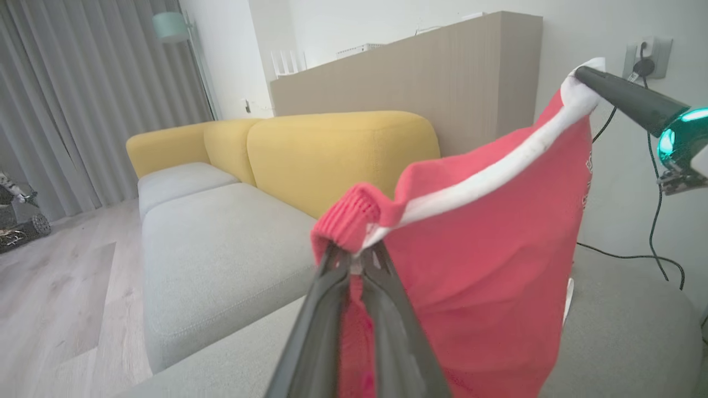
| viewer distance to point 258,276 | 681mm |
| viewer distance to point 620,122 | 695mm |
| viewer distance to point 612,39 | 649mm |
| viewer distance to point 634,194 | 722mm |
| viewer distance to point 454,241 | 133mm |
